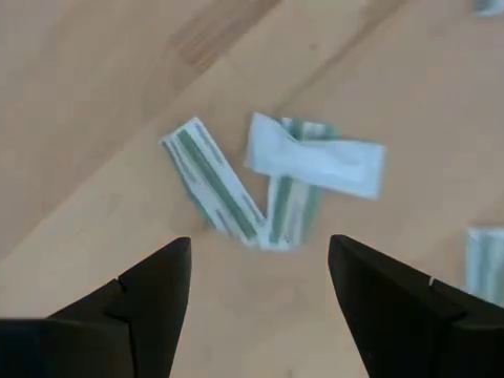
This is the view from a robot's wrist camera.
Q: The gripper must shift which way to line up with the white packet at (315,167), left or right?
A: Right.
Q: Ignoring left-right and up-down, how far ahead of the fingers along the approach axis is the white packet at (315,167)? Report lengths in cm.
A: 10.2 cm.
